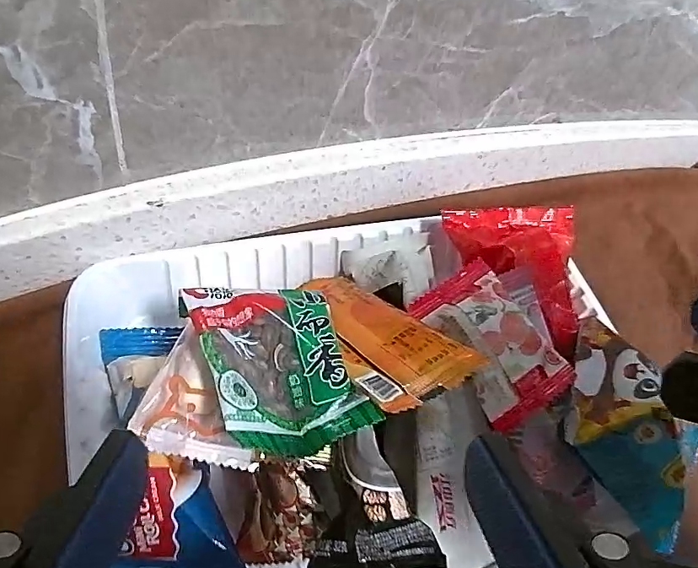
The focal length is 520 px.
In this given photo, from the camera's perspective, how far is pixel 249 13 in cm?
19.5

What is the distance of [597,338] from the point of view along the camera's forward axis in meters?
0.23

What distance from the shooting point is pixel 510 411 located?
8.00 inches

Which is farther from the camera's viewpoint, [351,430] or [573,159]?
[573,159]

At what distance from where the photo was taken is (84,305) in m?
0.22

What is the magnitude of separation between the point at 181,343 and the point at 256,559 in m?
0.09

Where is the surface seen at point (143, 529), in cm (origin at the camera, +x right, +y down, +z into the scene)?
(-7.0, 8.5, 15.6)

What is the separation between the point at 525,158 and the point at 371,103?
4.99 inches

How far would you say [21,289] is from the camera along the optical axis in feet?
0.75

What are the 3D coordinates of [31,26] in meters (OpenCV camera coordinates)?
(-0.117, -0.100, 0.153)

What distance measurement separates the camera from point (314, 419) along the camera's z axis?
0.603 feet

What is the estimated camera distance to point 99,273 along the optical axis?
0.23 metres

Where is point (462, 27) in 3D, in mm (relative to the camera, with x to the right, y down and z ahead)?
(61, -134, 246)

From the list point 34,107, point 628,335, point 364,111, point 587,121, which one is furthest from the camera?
point 587,121

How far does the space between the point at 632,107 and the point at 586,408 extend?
0.954ft

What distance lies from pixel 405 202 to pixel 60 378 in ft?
0.71

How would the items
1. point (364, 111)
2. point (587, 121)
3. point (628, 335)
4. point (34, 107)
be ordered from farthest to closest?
point (587, 121) > point (628, 335) > point (364, 111) > point (34, 107)

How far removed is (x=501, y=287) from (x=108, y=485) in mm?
185

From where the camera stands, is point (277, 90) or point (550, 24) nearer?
point (277, 90)

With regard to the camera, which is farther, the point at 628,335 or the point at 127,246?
the point at 628,335

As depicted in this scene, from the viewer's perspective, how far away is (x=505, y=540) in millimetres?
87

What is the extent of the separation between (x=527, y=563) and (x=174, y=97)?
8.48 inches

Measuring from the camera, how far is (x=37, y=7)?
14.9cm
